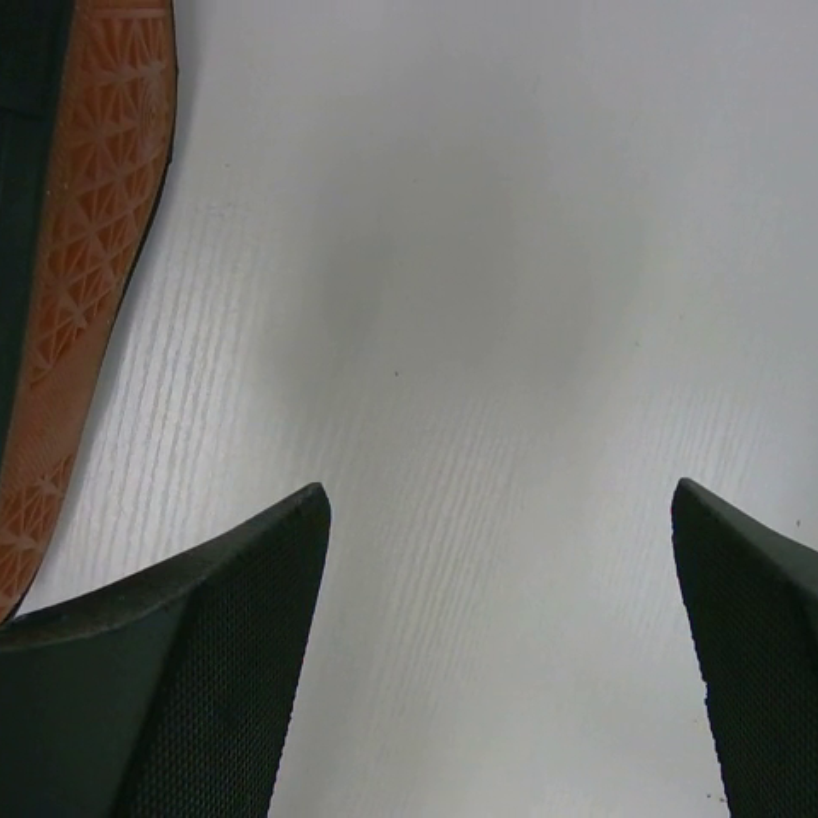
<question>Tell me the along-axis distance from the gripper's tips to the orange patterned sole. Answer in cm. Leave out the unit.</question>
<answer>10.2</answer>
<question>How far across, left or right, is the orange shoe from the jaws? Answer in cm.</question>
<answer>left 10.5</answer>
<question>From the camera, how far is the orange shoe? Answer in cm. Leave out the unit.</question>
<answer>15.9</answer>
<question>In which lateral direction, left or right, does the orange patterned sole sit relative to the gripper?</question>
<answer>left</answer>
